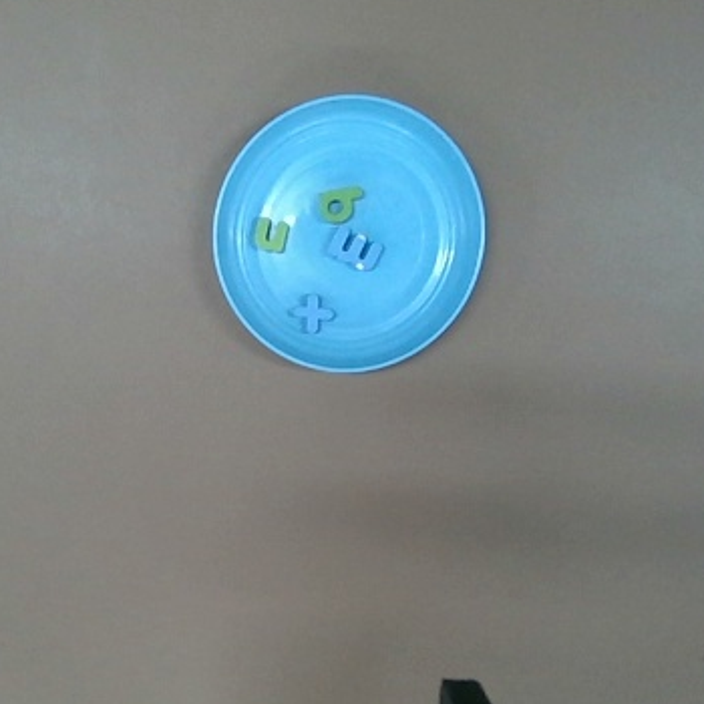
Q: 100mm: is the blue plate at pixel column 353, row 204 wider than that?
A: yes
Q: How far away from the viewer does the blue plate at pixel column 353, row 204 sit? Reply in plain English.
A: The blue plate at pixel column 353, row 204 has a depth from the camera of 588mm.
